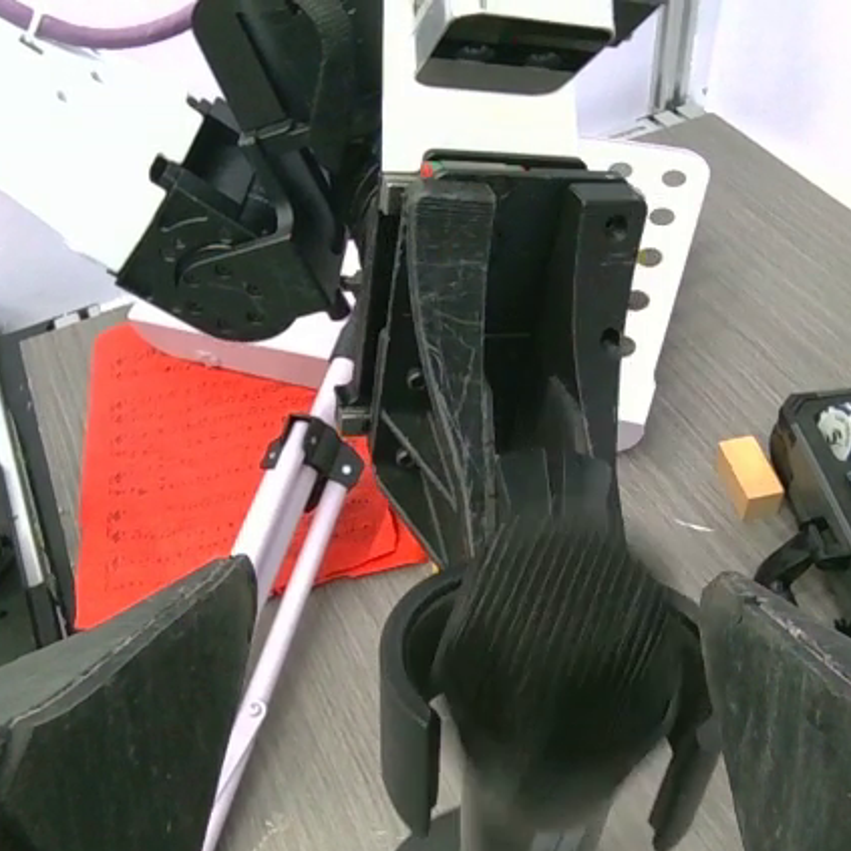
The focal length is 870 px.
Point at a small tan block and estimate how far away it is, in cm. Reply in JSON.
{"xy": [749, 477], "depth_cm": 55.8}
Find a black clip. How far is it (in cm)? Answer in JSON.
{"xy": [332, 461], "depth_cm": 52.7}
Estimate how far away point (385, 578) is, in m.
0.55
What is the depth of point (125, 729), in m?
0.10
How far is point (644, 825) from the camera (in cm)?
44.8
